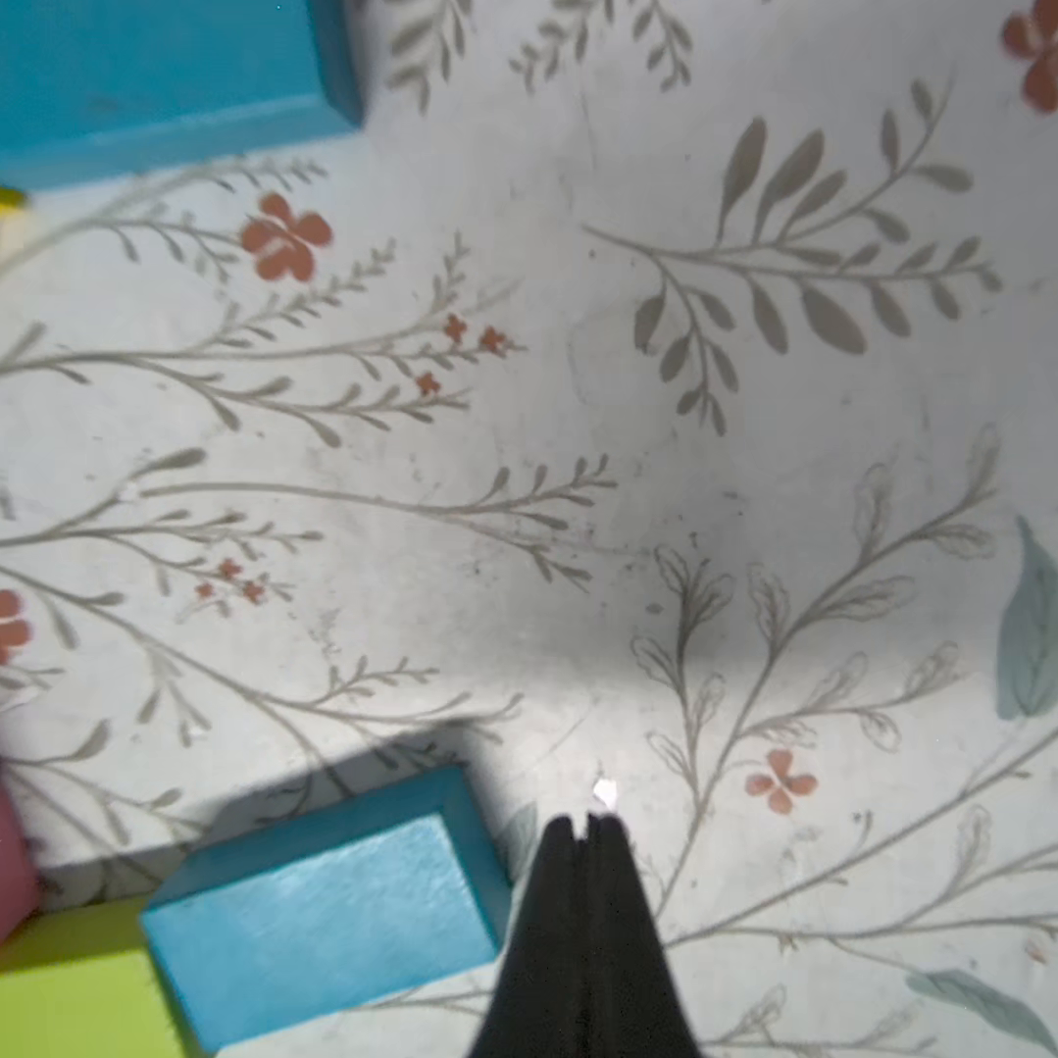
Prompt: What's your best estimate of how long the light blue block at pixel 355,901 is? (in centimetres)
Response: Around 6.3 cm, longest side.

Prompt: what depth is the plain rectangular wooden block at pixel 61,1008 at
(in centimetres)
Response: 12.2 cm.

